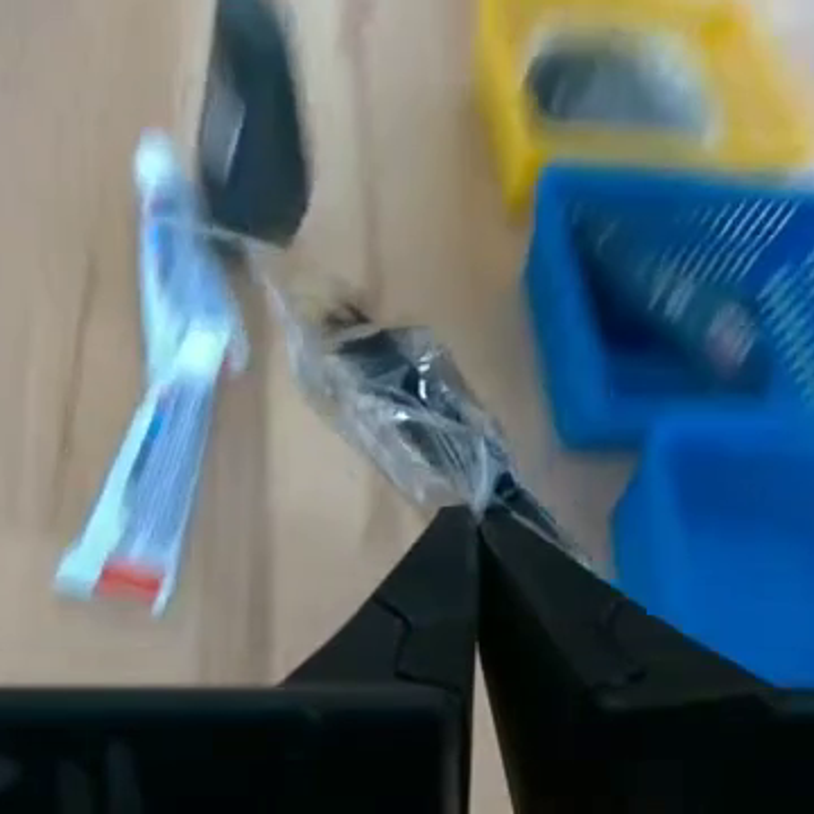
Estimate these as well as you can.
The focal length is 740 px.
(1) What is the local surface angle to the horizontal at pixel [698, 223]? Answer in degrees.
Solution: 80°.
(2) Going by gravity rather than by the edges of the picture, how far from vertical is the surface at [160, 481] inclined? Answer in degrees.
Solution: 77°.
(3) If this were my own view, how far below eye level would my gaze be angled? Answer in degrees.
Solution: 61°.
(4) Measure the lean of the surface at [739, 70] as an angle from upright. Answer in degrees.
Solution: 13°.
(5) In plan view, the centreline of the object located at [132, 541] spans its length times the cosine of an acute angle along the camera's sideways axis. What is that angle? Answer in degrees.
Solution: 90°.
